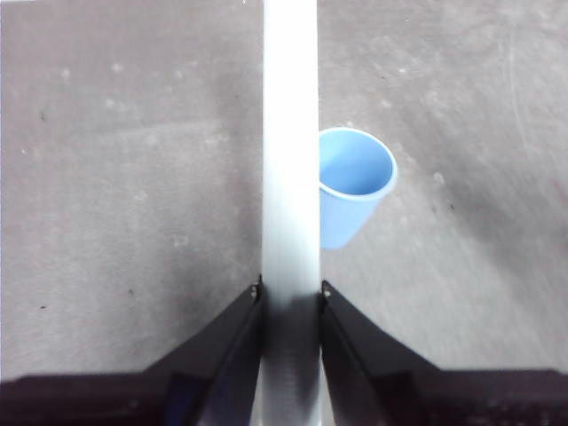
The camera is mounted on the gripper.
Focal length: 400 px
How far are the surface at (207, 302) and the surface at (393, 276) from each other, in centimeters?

19.0 cm

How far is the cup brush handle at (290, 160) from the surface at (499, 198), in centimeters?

45.6 cm

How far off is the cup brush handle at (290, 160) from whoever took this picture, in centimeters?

11.8 cm

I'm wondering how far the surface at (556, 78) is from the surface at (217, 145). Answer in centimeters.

56.3 cm

